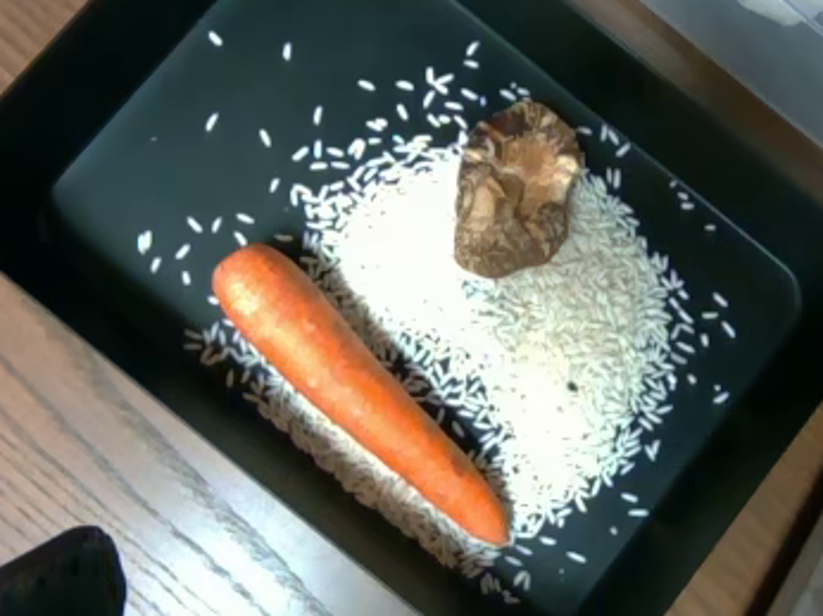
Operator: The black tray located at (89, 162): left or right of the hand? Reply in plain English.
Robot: In this image, the black tray located at (89, 162) sits on the gripper's left.
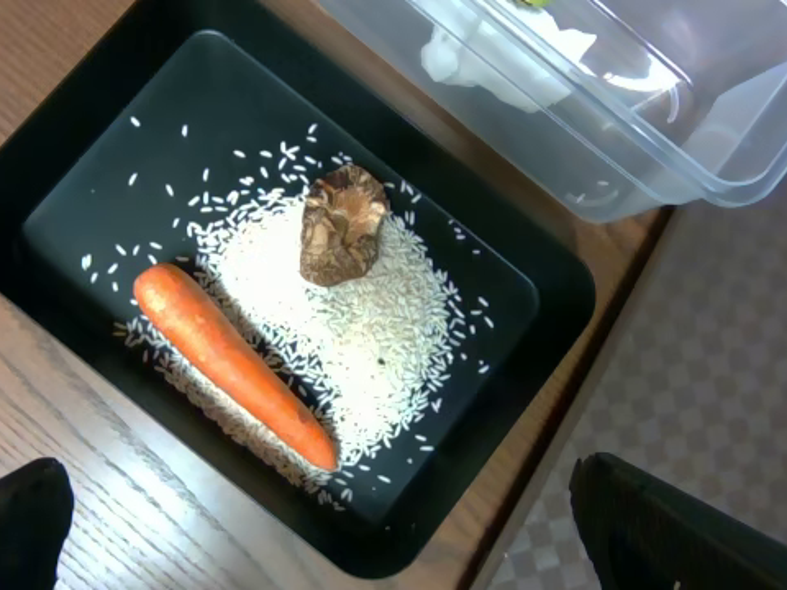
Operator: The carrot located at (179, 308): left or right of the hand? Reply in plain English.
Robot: In this image, the carrot located at (179, 308) sits on the gripper's left.
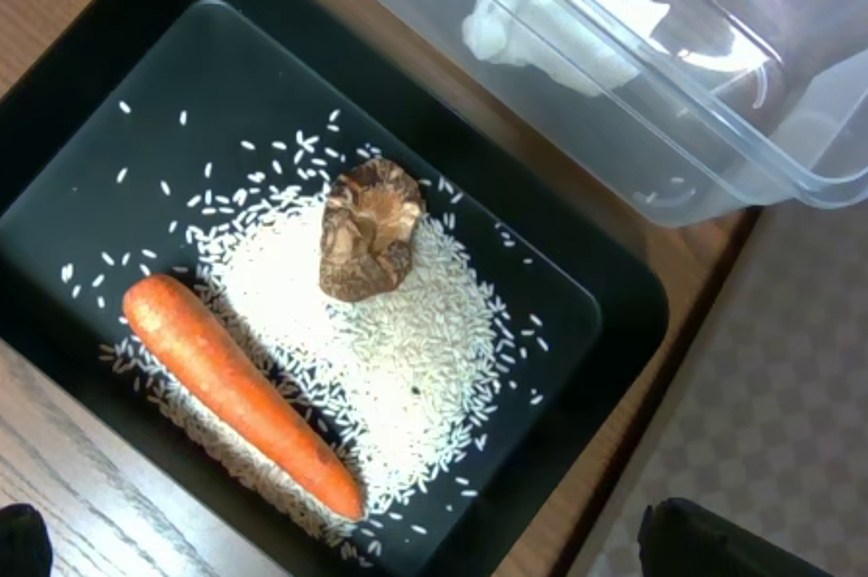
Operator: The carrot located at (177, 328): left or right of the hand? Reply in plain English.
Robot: In this image, the carrot located at (177, 328) sits on the gripper's left.
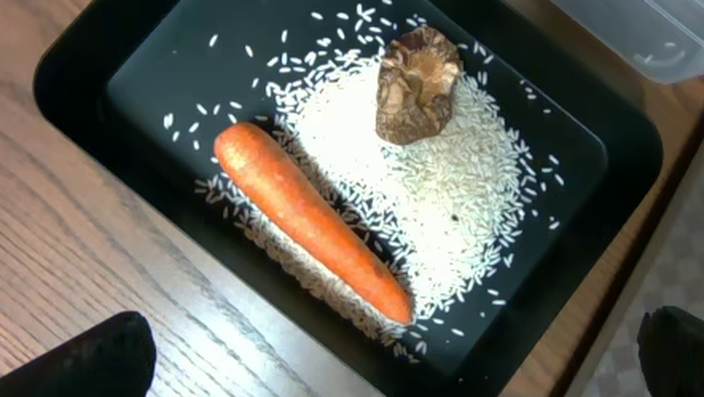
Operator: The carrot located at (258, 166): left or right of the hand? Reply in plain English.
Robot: In this image, the carrot located at (258, 166) sits on the gripper's left.
